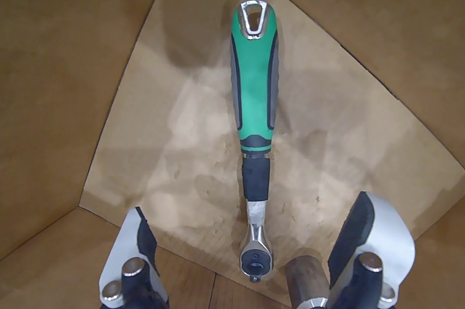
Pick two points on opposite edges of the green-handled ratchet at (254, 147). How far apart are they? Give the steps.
Real span ≈ 21.4 cm
Endpoints: (254, 0), (254, 282)
Apparent span = 282 − 0 = 282 px
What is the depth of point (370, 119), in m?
0.17
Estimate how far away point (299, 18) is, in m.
0.14
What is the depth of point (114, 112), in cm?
15.7
